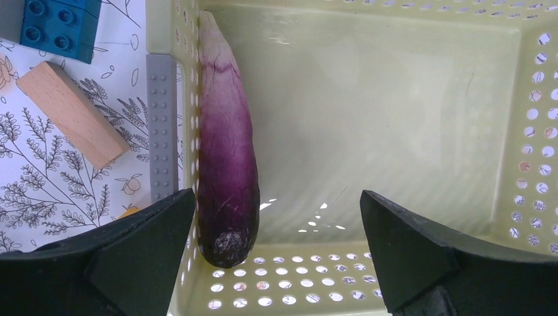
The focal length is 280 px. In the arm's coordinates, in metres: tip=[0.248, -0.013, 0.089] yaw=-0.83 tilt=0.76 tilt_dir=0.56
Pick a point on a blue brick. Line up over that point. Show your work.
Blue brick: pixel (59, 26)
Spot straight below the gripper: (261, 171)
Error right in the picture ~ -0.133 m
Error up in the picture ~ 0.101 m
Picture right, in the arm's axes = (cos(yaw), sin(yaw)) = (cos(-0.83), sin(-0.83)) = (0.675, -0.738)
Picture up, in the arm's axes = (-sin(yaw), cos(yaw)) = (0.738, 0.675)
Move = error right * picture right + error up * picture up = -0.133 * (0.675, -0.738) + 0.101 * (0.738, 0.675) = (-0.015, 0.166) m
Goal = tip + move = (0.248, -0.013) + (-0.015, 0.166) = (0.233, 0.153) m
Length of the move = sqrt((-0.015)**2 + 0.166**2) = 0.167 m
Lined up before moving (within 0.02 m)? 0.167 >= 0.02, so no
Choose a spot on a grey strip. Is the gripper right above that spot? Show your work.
Grey strip: pixel (161, 125)
Spot straight below the gripper: (261, 171)
Error right in the picture ~ -0.056 m
Error up in the picture ~ 0.038 m
Picture right, in the arm's axes = (cos(yaw), sin(yaw)) = (cos(-0.83), sin(-0.83)) = (0.675, -0.738)
Picture up, in the arm's axes = (-sin(yaw), cos(yaw)) = (0.738, 0.675)
Move = error right * picture right + error up * picture up = -0.056 * (0.675, -0.738) + 0.038 * (0.738, 0.675) = (-0.010, 0.067) m
Goal = tip + move = (0.248, -0.013) + (-0.010, 0.067) = (0.238, 0.054) m
Length of the move = sqrt((-0.010)**2 + 0.067**2) = 0.068 m
Lined up (within 0.02 m)? 0.068 >= 0.02, so no
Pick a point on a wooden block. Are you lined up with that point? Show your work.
Wooden block: pixel (69, 112)
Spot straight below the gripper: (261, 171)
Error right in the picture ~ -0.132 m
Error up in the picture ~ 0.046 m
Picture right, in the arm's axes = (cos(yaw), sin(yaw)) = (cos(-0.83), sin(-0.83)) = (0.675, -0.738)
Picture up, in the arm's axes = (-sin(yaw), cos(yaw)) = (0.738, 0.675)
Move = error right * picture right + error up * picture up = -0.132 * (0.675, -0.738) + 0.046 * (0.738, 0.675) = (-0.055, 0.128) m
Goal = tip + move = (0.248, -0.013) + (-0.055, 0.128) = (0.193, 0.115) m
Length of the move = sqrt((-0.055)**2 + 0.128**2) = 0.139 m
Lined up (within 0.02 m)? 0.139 >= 0.02, so no
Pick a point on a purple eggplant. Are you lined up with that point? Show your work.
Purple eggplant: pixel (227, 171)
Spot straight below the gripper: (261, 171)
Error right in the picture ~ -0.026 m
Error up in the picture ~ 0.007 m
Picture right, in the arm's axes = (cos(yaw), sin(yaw)) = (cos(-0.83), sin(-0.83)) = (0.675, -0.738)
Picture up, in the arm's axes = (-sin(yaw), cos(yaw)) = (0.738, 0.675)
Move = error right * picture right + error up * picture up = -0.026 * (0.675, -0.738) + 0.007 * (0.738, 0.675) = (-0.012, 0.024) m
Goal = tip + move = (0.248, -0.013) + (-0.012, 0.024) = (0.236, 0.011) m
Length of the move = sqrt((-0.012)**2 + 0.024**2) = 0.027 m
Lined up (within 0.02 m)? 0.027 >= 0.02, so no
